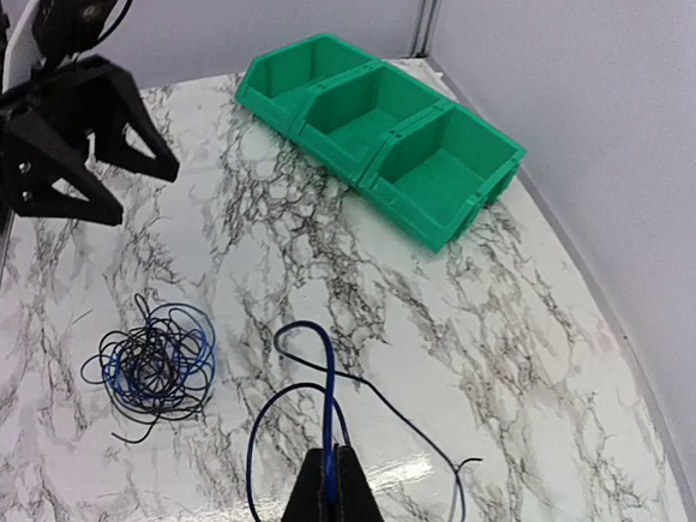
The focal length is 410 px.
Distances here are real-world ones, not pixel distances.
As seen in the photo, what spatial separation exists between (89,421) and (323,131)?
1.475ft

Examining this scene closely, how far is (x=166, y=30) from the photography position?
1.915 feet

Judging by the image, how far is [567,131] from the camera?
1.581 ft

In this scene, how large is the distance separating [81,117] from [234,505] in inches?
12.47

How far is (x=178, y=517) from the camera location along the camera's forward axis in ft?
0.93

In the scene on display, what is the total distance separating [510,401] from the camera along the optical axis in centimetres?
37.6

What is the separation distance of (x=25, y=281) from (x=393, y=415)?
43.1 cm

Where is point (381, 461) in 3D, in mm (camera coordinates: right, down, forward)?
(30, 175, 334)

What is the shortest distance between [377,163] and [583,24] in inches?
12.72

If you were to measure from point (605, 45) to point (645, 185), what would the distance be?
0.17 m

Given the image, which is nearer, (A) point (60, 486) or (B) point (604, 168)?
(A) point (60, 486)

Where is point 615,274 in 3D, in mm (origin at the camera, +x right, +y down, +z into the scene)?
(340, 17, 452)

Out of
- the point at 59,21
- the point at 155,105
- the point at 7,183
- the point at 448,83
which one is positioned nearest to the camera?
the point at 59,21

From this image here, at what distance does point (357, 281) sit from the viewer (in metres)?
0.43

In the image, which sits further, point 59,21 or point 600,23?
point 600,23

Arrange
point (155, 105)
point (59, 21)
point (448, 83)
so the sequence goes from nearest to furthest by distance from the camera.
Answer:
point (59, 21) → point (155, 105) → point (448, 83)

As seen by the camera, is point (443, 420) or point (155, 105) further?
point (155, 105)

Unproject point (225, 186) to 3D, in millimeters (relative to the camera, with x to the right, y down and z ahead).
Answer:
(-150, -91, 487)

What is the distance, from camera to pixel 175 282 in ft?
1.33

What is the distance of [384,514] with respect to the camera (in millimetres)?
308

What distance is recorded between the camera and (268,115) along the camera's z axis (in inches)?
20.59

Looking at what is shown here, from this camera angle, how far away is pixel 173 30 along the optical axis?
58.7 cm

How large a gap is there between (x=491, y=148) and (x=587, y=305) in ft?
0.76
